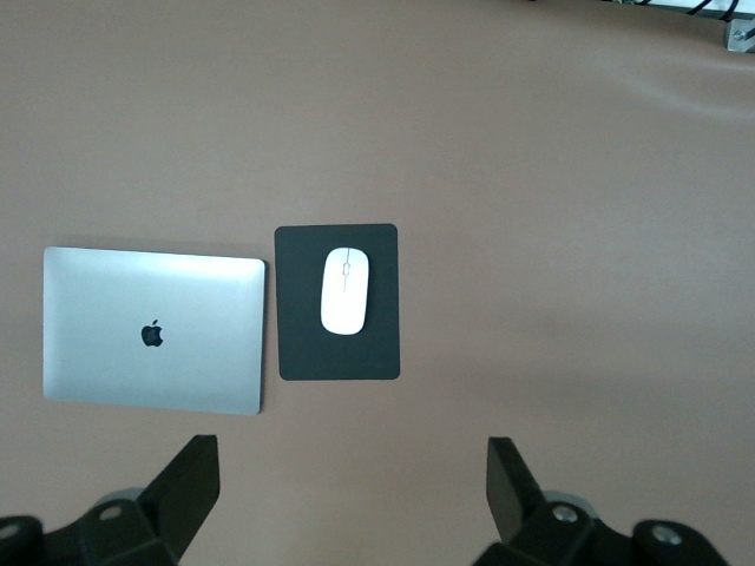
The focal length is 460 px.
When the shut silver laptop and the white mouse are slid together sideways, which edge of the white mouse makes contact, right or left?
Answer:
Left.
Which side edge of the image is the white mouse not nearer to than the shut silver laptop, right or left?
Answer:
Left.
